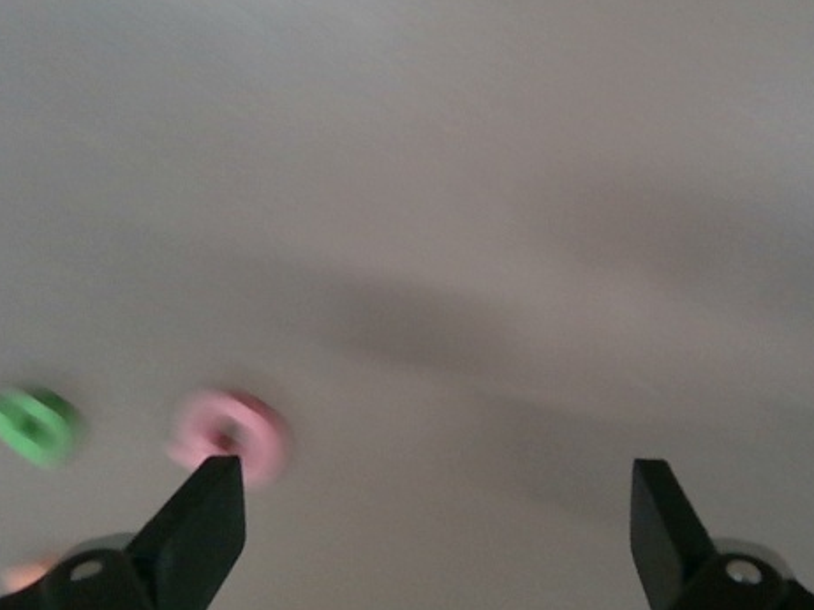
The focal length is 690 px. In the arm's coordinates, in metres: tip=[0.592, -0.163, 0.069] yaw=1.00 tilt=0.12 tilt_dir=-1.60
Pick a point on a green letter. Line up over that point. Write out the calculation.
Green letter: at (25, 424)
Where the gripper would land: (471, 386)
Error right in the picture: about -0.171 m
Error up in the picture: about -0.017 m
Picture right, in the arm's axes = (cos(yaw), sin(yaw)) = (cos(1.00), sin(1.00)) = (0.540, 0.841)
Picture up, in the arm's axes = (-sin(yaw), cos(yaw)) = (-0.841, 0.540)
Move = error right * picture right + error up * picture up = -0.171 * (0.540, 0.841) + (-0.017) * (-0.841, 0.540) = (-0.078, -0.153) m
Target = tip + move = (0.592, -0.163) + (-0.078, -0.153) = (0.514, -0.316) m
Distance to move = sqrt((-0.078)^2 + (-0.153)^2) = 0.172 m
Lined up before moving (within 0.02 m)? 0.172 >= 0.02, so no
